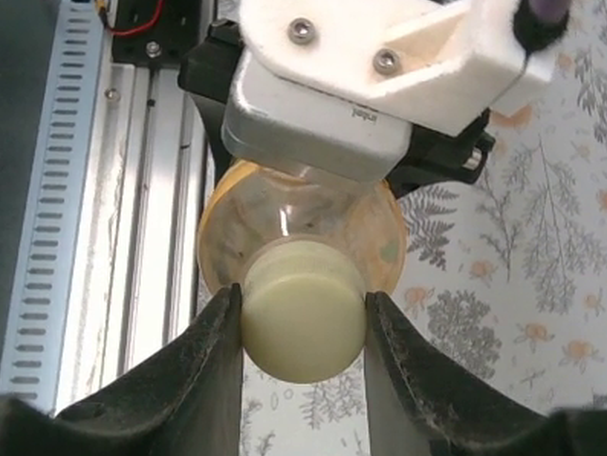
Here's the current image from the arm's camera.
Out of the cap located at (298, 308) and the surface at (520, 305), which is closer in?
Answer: Should be the cap located at (298, 308).
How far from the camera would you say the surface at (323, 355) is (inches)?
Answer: The camera is 5.5 in from the surface at (323, 355).
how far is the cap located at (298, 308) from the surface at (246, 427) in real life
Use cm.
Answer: I'd say 3.3 cm.
